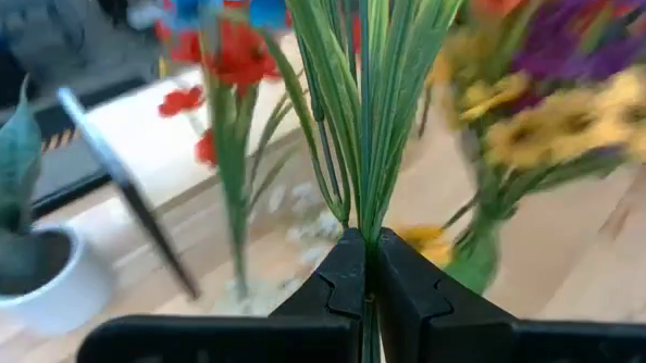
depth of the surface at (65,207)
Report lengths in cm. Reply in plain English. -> Its depth is about 49.1cm.
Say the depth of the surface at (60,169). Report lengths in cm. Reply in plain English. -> 51.4cm, roughly.
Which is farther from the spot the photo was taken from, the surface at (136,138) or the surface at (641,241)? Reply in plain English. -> The surface at (641,241) is more distant.
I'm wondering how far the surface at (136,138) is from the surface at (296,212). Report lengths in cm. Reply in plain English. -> Estimated: 21.3cm.
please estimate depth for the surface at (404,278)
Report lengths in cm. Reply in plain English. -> The camera is 7.1cm from the surface at (404,278).
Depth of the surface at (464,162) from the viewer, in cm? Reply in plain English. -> Around 52.9cm.
